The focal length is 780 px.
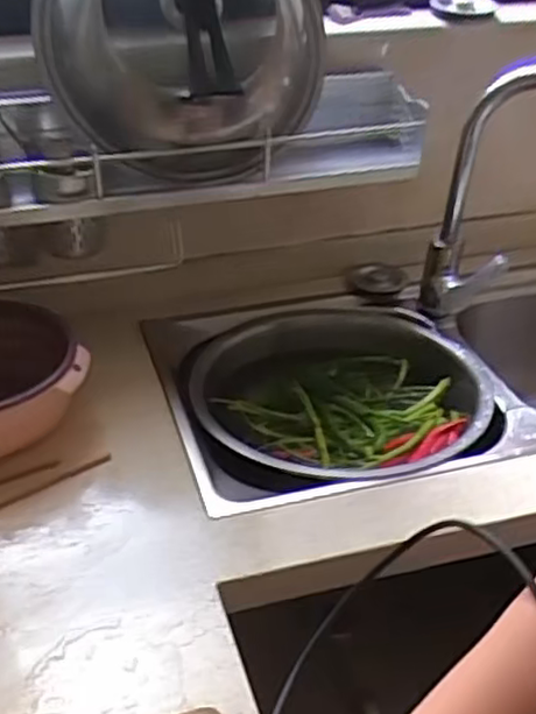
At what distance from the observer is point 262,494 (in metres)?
0.798

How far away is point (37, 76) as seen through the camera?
3.219ft

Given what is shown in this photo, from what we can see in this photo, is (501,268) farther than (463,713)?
Yes

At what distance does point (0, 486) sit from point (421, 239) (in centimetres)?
74.0

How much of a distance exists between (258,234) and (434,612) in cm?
72.9

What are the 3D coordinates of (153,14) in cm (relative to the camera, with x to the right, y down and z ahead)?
(-15.5, -45.3, 112.6)

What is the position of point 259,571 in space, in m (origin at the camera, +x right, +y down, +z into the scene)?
(-0.008, 0.200, 0.703)

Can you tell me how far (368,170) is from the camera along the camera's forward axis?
3.321ft

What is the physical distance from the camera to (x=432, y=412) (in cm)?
99.1

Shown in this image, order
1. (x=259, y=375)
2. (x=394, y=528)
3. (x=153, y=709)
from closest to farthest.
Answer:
(x=153, y=709) < (x=394, y=528) < (x=259, y=375)

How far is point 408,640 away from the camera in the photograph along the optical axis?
1333 millimetres

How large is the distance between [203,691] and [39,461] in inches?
13.28

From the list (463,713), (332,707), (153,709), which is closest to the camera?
(463,713)

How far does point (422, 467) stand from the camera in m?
0.833

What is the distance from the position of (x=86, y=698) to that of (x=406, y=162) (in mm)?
736

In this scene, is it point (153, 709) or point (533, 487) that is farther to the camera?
point (533, 487)

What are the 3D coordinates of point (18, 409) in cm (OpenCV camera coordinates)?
(-25.5, 5.5, 79.3)

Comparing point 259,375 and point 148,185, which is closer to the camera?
point 148,185

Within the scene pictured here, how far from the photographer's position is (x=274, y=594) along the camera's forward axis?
0.714 metres

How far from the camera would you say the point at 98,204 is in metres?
0.914

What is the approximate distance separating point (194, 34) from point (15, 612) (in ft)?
2.243

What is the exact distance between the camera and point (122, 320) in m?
1.087

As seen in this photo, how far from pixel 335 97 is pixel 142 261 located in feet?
1.024
